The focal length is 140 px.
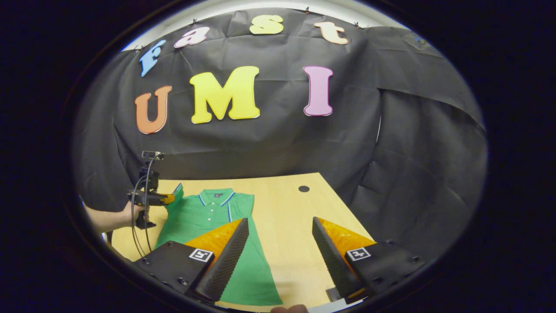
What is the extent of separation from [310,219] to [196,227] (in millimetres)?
428

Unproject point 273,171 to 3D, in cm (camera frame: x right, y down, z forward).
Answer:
(-2.7, 7.0, 75.5)

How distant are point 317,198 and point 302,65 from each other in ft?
2.377

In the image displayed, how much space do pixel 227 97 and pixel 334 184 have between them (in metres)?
0.832

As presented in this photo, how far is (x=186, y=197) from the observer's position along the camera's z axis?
1.815 ft

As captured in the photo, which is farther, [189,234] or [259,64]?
[259,64]

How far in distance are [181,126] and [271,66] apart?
0.566 meters

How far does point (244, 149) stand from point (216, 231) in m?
0.600

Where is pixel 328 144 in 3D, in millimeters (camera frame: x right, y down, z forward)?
(269, -98, 714)

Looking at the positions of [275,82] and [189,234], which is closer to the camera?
[189,234]

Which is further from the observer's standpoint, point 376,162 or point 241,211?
point 376,162

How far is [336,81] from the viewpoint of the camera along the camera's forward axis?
1.845ft

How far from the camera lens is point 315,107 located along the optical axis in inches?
24.41

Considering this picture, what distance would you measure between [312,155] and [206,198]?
23.41 inches

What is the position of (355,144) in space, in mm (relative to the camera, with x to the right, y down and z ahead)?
(455, -101, 723)

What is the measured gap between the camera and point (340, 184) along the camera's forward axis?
2.755ft

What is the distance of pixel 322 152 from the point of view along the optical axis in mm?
735

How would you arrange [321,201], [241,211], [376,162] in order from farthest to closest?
1. [376,162]
2. [321,201]
3. [241,211]

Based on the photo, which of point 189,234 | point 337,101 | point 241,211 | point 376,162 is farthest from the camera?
point 376,162

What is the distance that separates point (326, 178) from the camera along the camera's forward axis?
2.653 feet

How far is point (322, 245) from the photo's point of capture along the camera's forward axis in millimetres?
100

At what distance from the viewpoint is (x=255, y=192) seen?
0.628m

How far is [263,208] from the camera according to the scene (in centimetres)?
53.0
